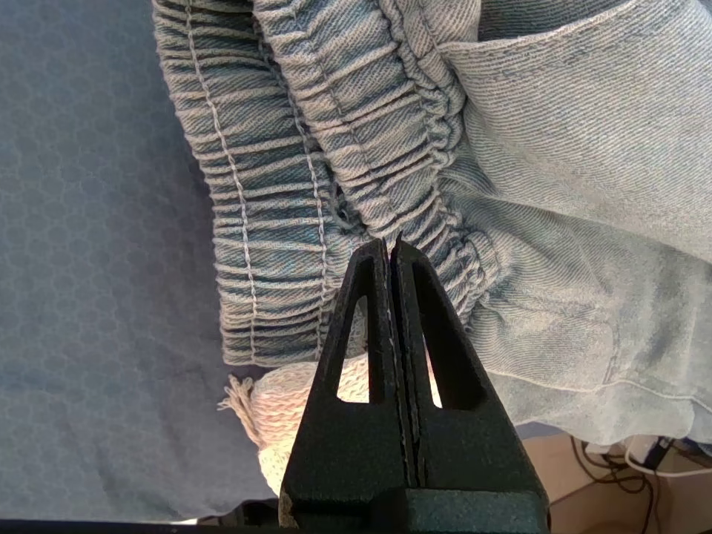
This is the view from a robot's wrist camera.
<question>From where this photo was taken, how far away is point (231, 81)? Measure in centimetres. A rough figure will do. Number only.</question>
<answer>14</answer>
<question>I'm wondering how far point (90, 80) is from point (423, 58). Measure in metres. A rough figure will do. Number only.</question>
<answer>0.12</answer>
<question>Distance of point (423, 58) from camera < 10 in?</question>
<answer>Yes</answer>
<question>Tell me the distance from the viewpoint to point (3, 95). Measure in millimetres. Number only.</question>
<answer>158</answer>
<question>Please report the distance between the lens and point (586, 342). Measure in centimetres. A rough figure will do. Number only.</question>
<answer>20</answer>
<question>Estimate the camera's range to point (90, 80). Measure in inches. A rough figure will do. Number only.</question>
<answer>7</answer>
